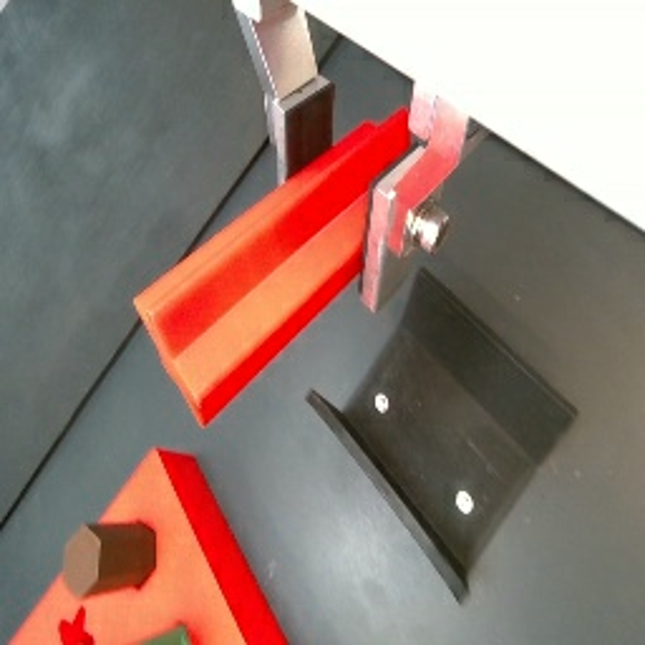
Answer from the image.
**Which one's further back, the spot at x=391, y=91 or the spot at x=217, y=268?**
It's the spot at x=391, y=91.

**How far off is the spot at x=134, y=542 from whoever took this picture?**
The spot at x=134, y=542 sits about 271 millimeters away.

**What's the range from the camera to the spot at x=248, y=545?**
317 millimeters, roughly.

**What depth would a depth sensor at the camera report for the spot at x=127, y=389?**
Roughly 396 millimeters from the viewpoint.

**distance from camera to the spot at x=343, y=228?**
Roughly 132 millimeters.

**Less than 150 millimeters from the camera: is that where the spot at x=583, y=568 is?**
No.

